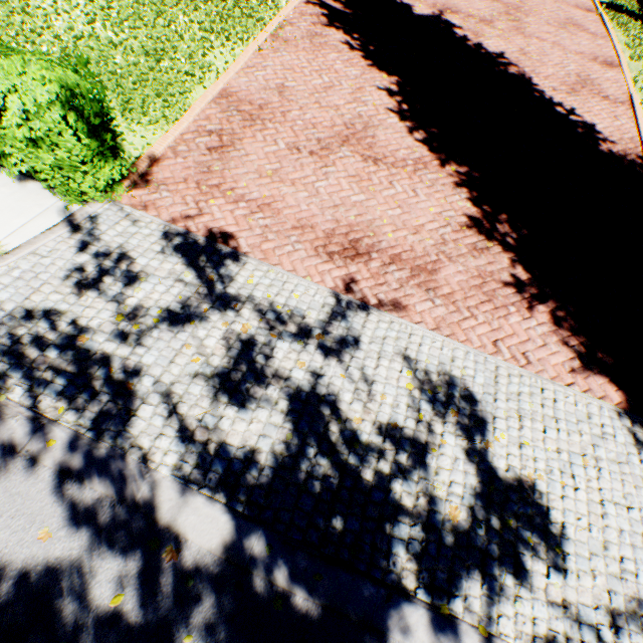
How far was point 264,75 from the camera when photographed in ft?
24.5

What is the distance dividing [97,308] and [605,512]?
6991 millimetres

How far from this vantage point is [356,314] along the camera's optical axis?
500 centimetres

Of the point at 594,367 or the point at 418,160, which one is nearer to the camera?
the point at 594,367

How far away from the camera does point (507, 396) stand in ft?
15.3

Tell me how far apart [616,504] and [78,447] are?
6.45 metres

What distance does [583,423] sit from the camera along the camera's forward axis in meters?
4.65

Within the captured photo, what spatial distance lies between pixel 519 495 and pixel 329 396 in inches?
102

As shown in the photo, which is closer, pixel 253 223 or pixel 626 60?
pixel 253 223

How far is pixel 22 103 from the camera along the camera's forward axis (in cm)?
392

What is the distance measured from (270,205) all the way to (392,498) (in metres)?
4.96

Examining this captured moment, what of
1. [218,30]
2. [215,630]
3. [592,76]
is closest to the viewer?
[215,630]

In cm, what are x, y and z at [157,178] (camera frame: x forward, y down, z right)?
(578, -257, -295)

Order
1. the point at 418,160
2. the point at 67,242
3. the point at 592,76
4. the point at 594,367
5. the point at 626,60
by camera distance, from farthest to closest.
the point at 626,60 > the point at 592,76 > the point at 418,160 > the point at 594,367 > the point at 67,242

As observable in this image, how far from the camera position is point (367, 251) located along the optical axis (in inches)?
221

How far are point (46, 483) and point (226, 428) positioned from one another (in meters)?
1.79

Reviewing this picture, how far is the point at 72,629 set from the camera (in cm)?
277

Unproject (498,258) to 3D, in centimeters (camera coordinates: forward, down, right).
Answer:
(593, -116, 327)

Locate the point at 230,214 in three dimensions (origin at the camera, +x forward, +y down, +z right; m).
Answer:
(5.62, -1.87, -1.59)

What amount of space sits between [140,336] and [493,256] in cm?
597

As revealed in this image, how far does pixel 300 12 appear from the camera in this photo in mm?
8922

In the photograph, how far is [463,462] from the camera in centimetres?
402

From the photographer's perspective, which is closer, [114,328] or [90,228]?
[114,328]
